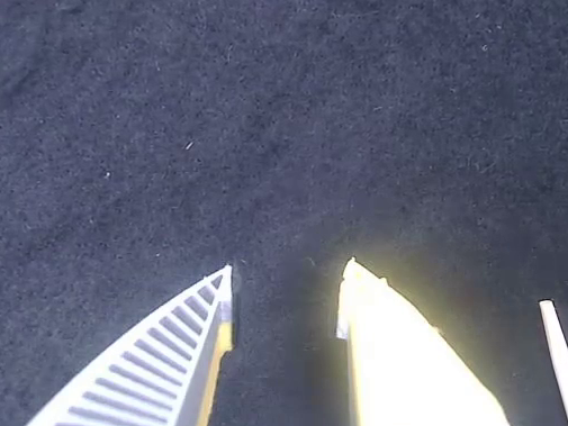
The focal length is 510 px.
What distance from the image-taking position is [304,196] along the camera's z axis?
0.16m

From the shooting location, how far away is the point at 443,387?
89mm

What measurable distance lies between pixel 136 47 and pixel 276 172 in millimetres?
58

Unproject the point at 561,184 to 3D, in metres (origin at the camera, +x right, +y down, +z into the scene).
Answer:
(0.091, -0.009, 0.168)

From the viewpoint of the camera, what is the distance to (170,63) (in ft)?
0.53

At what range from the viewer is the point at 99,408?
0.09 meters

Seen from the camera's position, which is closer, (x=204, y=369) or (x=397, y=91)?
(x=204, y=369)

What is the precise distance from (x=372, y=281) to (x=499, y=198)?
66 millimetres

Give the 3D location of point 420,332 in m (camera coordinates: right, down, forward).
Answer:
(0.028, 0.025, 0.107)

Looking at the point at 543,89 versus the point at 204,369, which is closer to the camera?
the point at 204,369

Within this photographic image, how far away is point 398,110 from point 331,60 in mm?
27

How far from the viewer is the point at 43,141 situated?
15.7 centimetres

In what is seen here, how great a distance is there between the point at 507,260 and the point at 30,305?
0.491 feet

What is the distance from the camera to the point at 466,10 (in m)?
0.17

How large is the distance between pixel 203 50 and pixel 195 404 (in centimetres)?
10.8

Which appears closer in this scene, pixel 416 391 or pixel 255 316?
pixel 416 391

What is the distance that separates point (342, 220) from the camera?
16.2cm

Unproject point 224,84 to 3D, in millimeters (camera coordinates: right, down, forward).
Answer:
(-19, -40, 161)

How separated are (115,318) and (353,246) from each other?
77mm

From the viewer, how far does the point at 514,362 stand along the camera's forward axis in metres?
0.17

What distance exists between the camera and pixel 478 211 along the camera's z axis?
166mm
